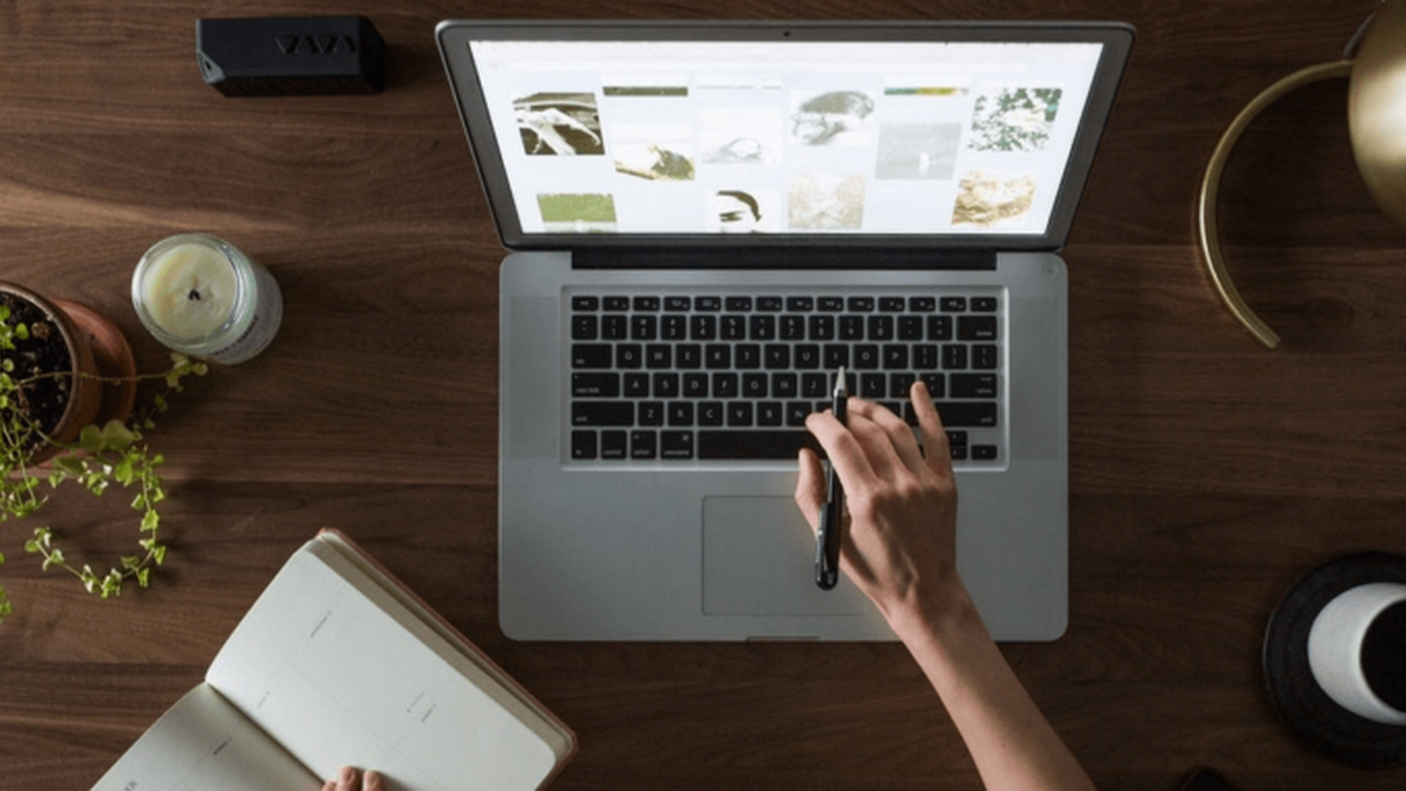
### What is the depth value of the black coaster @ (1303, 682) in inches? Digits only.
28.5

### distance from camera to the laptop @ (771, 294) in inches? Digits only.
29.3

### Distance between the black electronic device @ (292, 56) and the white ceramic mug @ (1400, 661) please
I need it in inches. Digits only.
30.1

